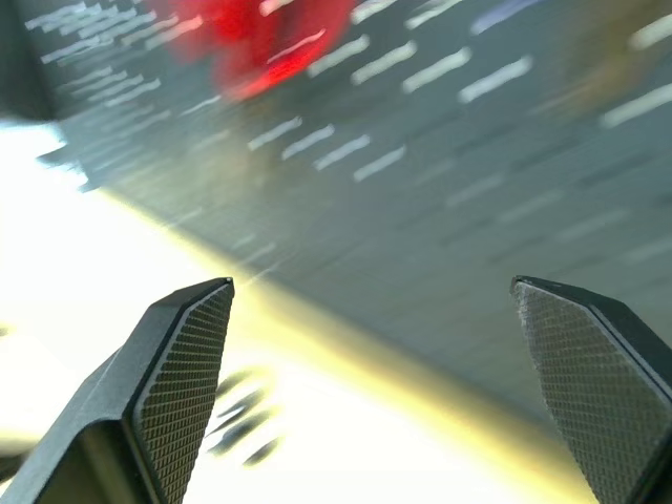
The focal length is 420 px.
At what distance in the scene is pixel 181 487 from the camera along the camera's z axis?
7.2 cm

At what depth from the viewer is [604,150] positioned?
0.141m

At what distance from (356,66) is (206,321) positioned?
5.22 inches

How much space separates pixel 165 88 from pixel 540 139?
0.707 feet

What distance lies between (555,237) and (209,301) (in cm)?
14.3

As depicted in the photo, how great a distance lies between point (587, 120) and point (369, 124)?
0.280ft

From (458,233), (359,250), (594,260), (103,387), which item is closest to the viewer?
(103,387)

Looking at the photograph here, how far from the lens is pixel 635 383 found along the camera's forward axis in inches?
2.47

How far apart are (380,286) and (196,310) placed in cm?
17.6

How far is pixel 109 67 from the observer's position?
275 millimetres

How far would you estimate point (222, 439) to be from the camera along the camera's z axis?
10.66 inches

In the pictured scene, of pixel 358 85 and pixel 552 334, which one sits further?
pixel 358 85

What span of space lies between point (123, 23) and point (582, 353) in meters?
0.284

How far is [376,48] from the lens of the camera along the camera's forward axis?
0.164 meters

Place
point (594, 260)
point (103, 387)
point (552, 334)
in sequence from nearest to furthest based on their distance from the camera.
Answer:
point (103, 387)
point (552, 334)
point (594, 260)

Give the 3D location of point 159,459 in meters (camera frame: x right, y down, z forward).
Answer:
(-0.027, 0.033, 0.064)

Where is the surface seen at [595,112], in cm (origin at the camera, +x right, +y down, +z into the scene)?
(8.8, -4.6, 13.6)

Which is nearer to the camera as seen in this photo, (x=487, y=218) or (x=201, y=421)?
(x=201, y=421)

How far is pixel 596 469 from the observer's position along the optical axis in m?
0.073

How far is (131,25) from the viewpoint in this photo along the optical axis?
23.9cm

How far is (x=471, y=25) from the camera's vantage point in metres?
0.141

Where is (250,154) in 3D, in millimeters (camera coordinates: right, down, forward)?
(-48, -57, 244)

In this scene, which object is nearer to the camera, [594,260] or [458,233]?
[594,260]
